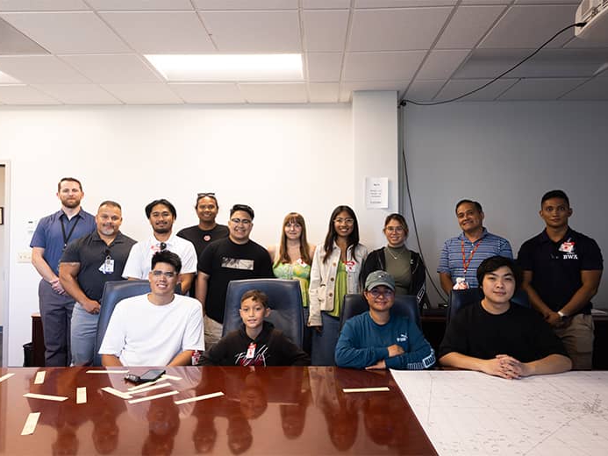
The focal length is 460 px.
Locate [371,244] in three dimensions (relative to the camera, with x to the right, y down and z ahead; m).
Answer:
(0.61, 0.15, 4.13)

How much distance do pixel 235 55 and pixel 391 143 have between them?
1.55 m

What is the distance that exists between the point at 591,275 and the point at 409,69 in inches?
78.0

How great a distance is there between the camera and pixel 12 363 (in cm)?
449

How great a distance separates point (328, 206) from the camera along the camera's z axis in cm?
445

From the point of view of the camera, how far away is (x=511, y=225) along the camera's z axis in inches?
173

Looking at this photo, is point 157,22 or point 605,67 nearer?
point 157,22

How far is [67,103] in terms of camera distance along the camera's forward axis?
14.7 ft

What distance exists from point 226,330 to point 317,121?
103 inches

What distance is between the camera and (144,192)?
14.9 feet

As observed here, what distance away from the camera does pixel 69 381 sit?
1.83 meters

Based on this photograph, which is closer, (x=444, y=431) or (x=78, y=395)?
(x=444, y=431)

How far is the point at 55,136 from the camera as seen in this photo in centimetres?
455

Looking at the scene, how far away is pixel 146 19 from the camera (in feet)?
9.04

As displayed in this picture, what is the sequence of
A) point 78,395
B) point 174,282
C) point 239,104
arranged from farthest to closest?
point 239,104 → point 174,282 → point 78,395

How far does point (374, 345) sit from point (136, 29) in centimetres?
239

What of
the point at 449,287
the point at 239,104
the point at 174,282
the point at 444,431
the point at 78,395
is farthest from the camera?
the point at 239,104

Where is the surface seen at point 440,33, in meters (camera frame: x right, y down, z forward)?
(0.89, -1.26, 2.95)

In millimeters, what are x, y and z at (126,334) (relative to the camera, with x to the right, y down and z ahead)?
(-918, 553, 2381)

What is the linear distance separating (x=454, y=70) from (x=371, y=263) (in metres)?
1.71

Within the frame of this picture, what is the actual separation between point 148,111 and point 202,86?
87 centimetres

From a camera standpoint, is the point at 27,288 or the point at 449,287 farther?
the point at 27,288

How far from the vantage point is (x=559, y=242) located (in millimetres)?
3017
